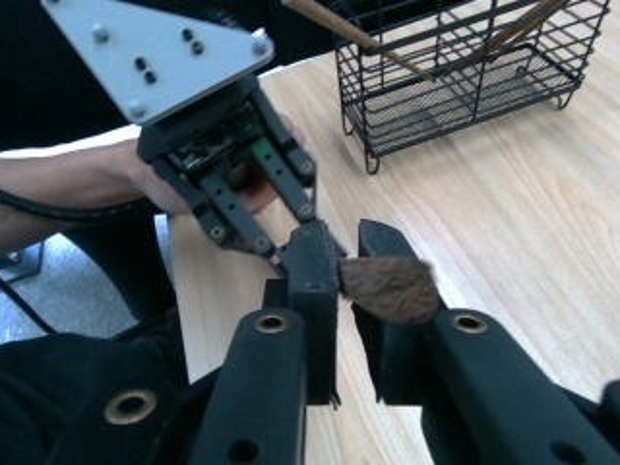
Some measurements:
Query: How far is pixel column 57, row 45 from me, looking through this camera? Report lengths in m. Round it. Number only.
Result: 1.06
Query: How far is pixel column 45, row 41 from me, looking through this camera? Report lengths in m. Round it. Number only.
Result: 1.05
Query: How far is pixel column 258, row 326 from me, looking through this camera? Report lengths in m. Round it. Number only.
Result: 0.07
